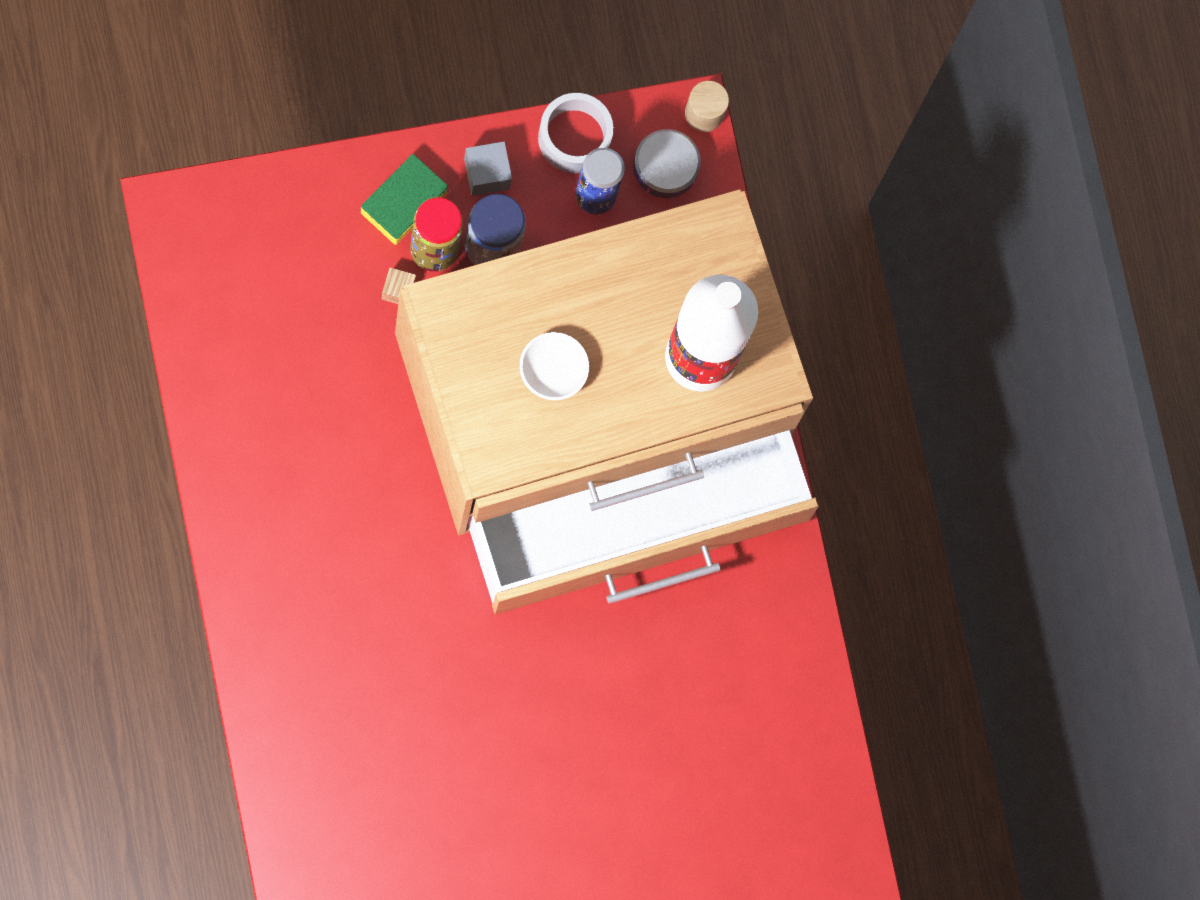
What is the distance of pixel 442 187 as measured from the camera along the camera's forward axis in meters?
5.28

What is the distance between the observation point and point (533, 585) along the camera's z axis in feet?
16.74

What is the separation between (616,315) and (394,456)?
0.37m

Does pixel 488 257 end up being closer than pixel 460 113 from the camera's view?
Yes

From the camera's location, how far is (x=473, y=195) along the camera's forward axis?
531.0 centimetres

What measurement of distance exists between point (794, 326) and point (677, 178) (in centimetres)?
97.4

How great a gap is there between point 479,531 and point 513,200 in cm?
42.0

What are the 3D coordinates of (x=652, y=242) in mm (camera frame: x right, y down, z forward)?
(65, -256, 5082)

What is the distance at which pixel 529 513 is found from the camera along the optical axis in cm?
521.9

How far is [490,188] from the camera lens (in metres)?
5.29

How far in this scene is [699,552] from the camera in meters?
5.22

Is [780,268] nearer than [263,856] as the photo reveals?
No

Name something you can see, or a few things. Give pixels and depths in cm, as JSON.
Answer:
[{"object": "cylinder", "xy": [706, 106], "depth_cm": 529.6}, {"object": "can", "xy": [599, 181], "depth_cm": 519.0}]

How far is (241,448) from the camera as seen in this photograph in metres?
5.22

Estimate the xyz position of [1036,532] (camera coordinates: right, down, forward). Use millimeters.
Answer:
(587, 111, 5542)

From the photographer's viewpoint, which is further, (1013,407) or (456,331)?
(1013,407)

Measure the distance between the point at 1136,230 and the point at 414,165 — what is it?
1.48m

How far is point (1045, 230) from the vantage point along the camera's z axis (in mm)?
5172
